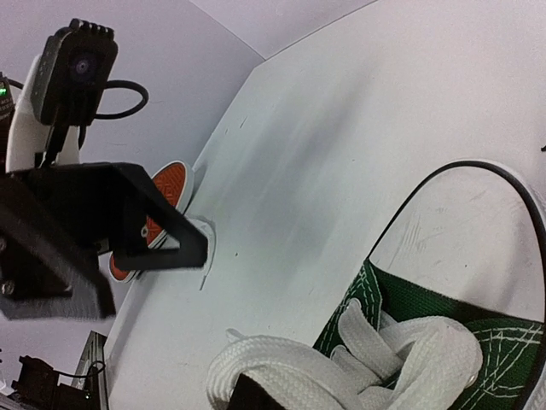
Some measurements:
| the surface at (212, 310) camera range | 25.7 centimetres |
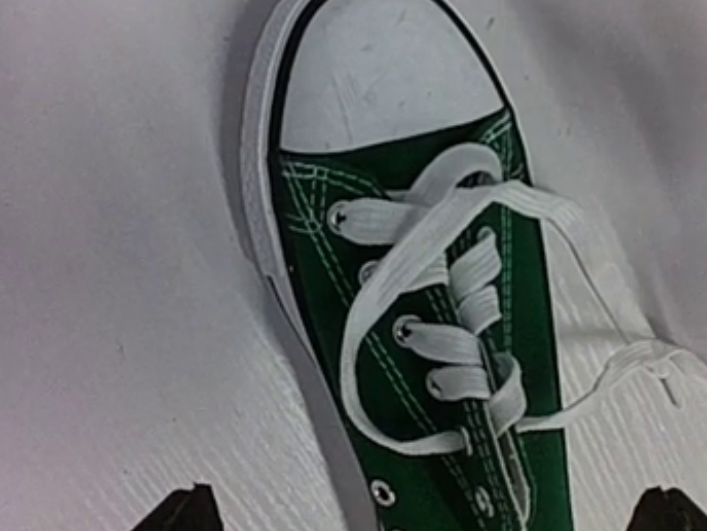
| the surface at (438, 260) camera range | 18.7 centimetres |
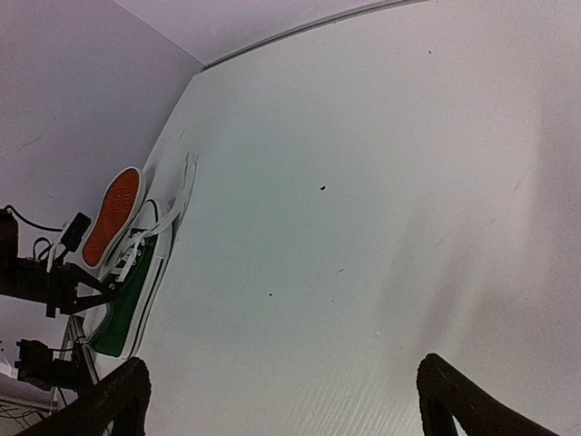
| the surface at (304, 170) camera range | 31.1 centimetres |
